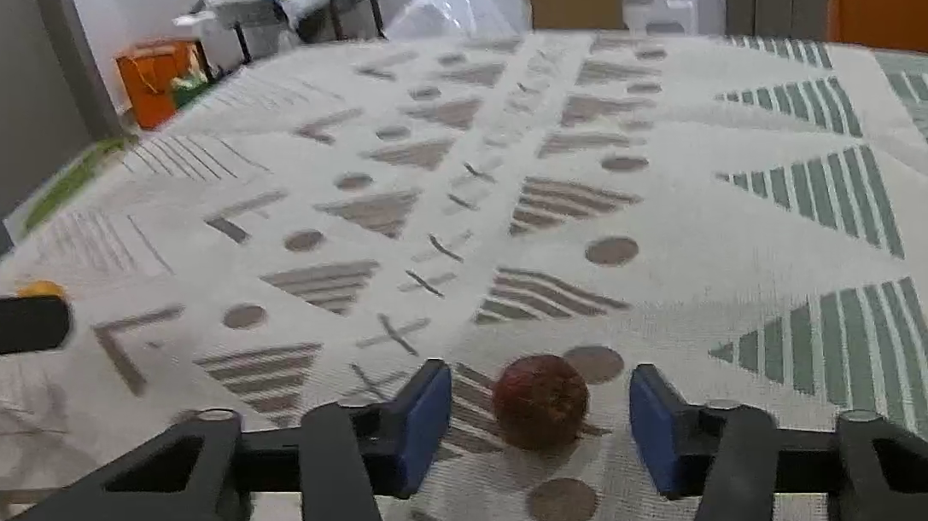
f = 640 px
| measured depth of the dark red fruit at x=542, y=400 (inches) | 6 |
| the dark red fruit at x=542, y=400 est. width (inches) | 1 |
